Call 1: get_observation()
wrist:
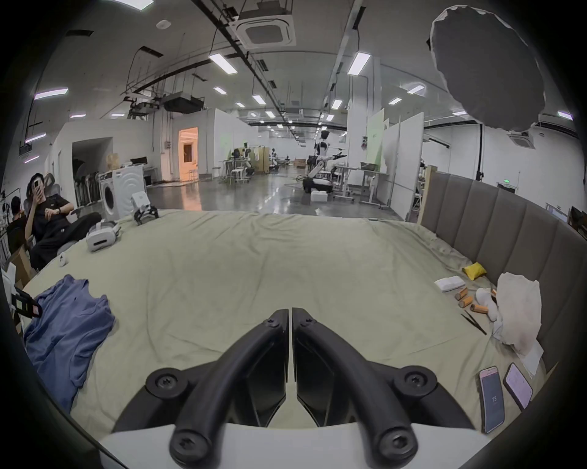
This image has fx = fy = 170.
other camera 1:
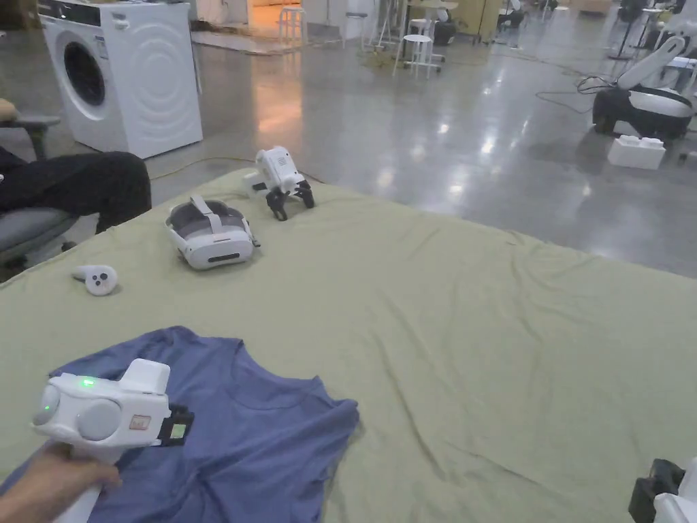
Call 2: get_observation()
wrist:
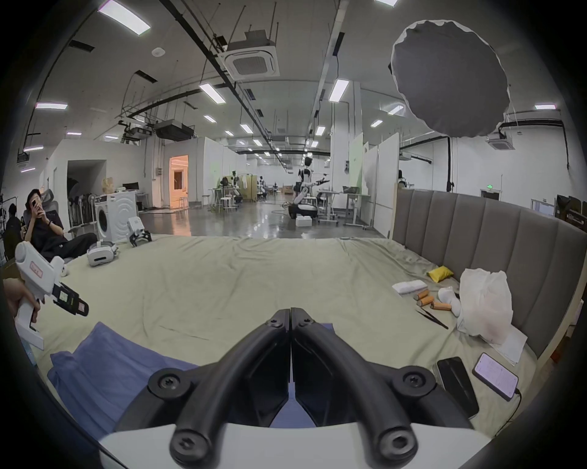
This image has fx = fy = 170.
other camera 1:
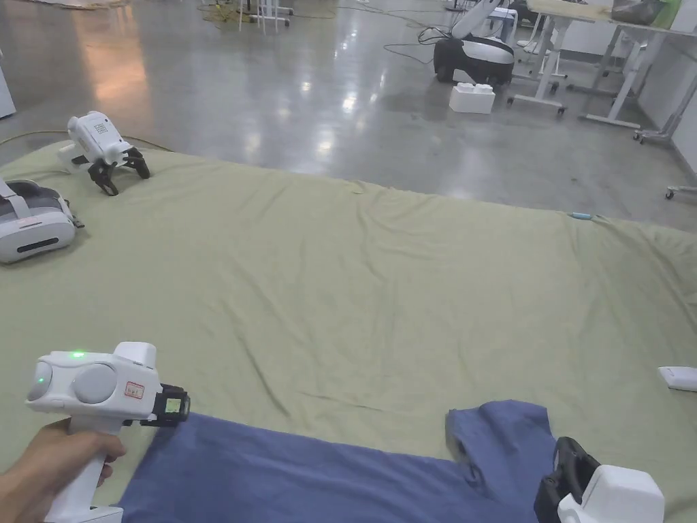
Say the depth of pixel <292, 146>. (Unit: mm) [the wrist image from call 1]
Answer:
Approximately 6034 mm.
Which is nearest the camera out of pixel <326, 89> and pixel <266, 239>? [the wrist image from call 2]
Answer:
Going with pixel <266, 239>.
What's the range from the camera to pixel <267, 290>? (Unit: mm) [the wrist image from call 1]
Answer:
Somewhere near 396 mm.
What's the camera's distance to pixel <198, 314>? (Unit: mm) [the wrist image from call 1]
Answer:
Approximately 302 mm.
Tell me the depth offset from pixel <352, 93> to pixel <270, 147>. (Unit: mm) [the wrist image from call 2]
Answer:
About 1943 mm further away.
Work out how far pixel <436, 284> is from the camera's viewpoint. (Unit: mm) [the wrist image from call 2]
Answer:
Estimated at 494 mm.
